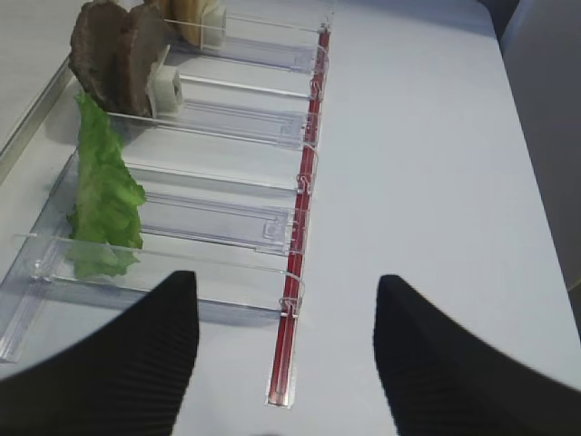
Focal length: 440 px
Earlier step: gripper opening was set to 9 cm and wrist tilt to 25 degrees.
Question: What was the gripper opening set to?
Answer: The gripper opening was set to 9 cm.

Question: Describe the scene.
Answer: A clear rack with several slots sits on a pale surface, holding a green leafy piece, brown round pieces and some tan pieces toward the top left. A dark red strip runs along one side of the rack, and the surface to its right is empty. Two dark, blurry gripper fingers show at the bottom.

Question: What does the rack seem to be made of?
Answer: Clear plastic, possibly acrylic.

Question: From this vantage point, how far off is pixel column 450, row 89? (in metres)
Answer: 0.463m.

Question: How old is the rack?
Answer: Can't tell from the photo.

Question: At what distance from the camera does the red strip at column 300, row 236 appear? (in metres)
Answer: 0.329m.

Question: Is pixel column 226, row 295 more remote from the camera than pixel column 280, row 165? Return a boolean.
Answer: False

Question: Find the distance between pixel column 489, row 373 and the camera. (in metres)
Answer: 0.072m.

